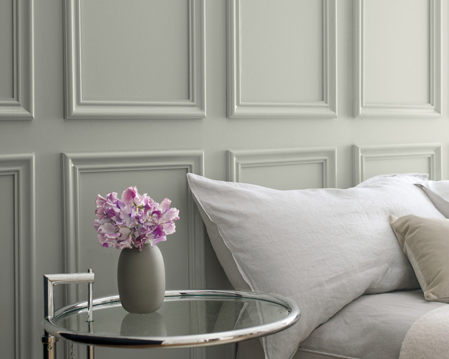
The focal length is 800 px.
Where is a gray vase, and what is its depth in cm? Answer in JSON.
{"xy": [141, 279], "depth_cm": 163.2}
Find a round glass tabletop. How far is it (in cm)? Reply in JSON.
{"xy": [177, 320], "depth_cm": 164.8}
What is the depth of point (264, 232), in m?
1.93
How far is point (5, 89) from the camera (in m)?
1.78
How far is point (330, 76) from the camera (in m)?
2.39
